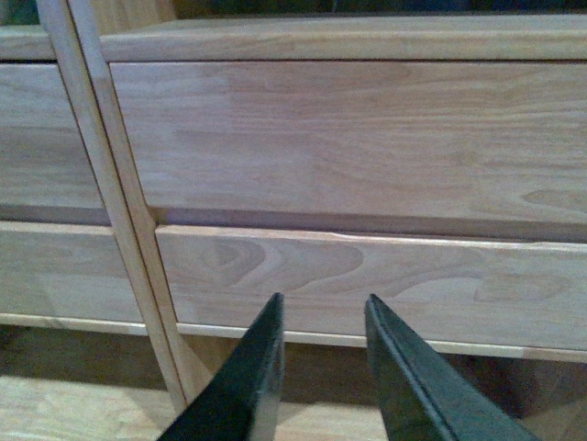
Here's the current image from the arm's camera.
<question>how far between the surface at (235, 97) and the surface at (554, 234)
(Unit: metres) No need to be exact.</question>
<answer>The estimated distance from the surface at (554, 234) to the surface at (235, 97) is 0.31 m.</answer>
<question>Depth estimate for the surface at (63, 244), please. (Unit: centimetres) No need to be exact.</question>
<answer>The camera is separated from the surface at (63, 244) by 40 cm.</answer>
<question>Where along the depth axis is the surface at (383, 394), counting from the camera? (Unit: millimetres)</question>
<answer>From the lens, the surface at (383, 394) is about 84 mm away.</answer>
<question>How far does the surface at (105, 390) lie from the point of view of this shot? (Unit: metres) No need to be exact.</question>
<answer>The range from the camera to the surface at (105, 390) is 0.78 m.</answer>
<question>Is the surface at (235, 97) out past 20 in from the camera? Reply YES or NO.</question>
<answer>NO</answer>
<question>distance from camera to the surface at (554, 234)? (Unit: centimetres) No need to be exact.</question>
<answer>The distance from the camera to the surface at (554, 234) is 33 cm.</answer>
